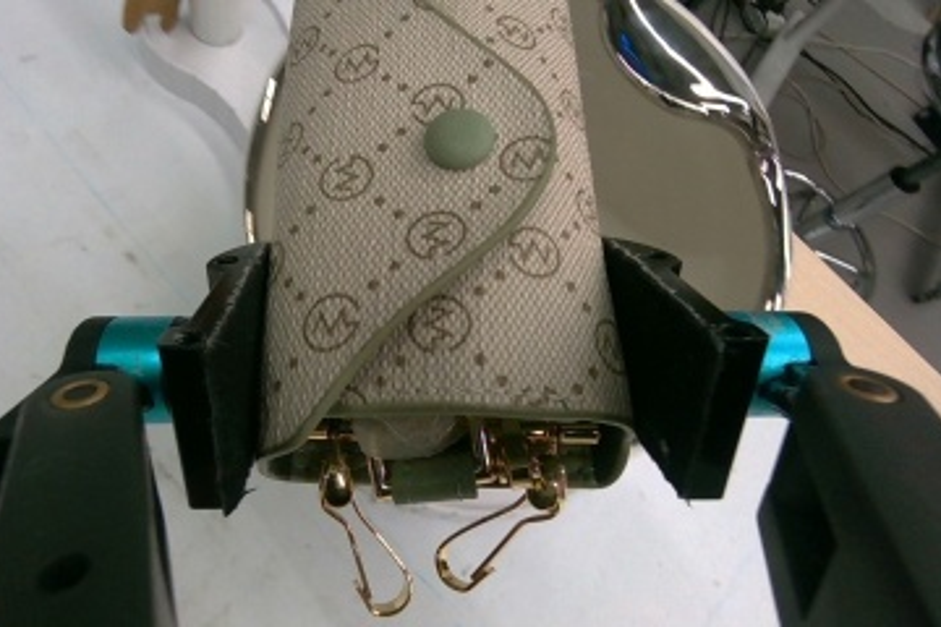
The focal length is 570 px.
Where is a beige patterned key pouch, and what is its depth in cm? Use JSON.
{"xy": [448, 382], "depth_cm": 8.6}
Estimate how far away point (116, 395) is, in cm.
6.9
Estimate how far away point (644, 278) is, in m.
0.090
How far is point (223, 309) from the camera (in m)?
0.082
